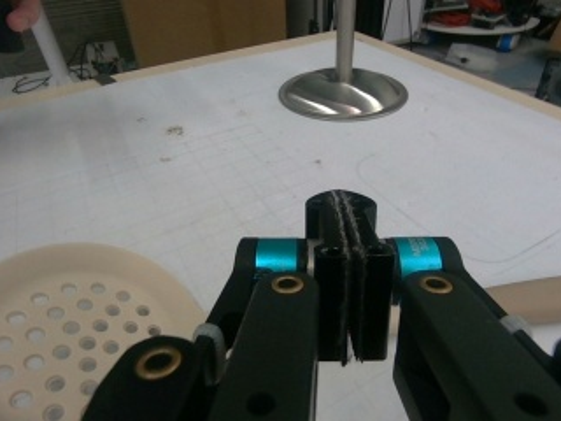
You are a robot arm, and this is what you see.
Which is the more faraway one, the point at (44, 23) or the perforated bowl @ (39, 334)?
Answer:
point at (44, 23)
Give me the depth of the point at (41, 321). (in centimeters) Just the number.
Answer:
16.8
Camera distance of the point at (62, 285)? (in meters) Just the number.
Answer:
0.182
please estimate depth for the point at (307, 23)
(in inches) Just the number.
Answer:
89.3
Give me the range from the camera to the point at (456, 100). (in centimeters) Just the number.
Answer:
41.0
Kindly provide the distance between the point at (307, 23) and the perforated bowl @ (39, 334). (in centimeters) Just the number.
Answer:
242.4
